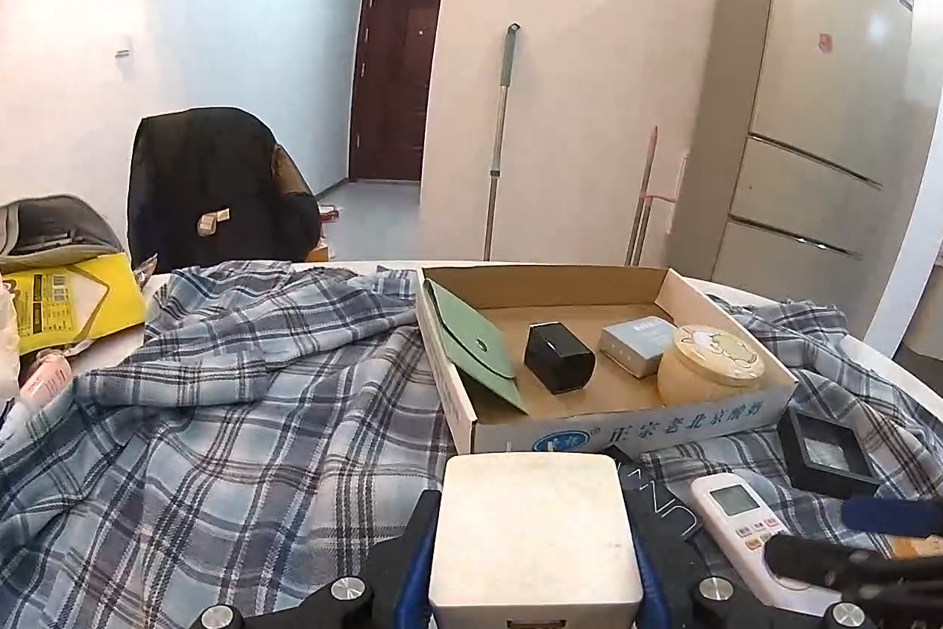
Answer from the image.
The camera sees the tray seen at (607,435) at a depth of 24 centimeters.
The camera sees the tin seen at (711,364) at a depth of 27 centimeters.
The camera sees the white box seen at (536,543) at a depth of 9 centimeters.
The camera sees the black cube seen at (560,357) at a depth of 29 centimeters.
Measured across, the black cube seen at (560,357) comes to 4 centimeters.
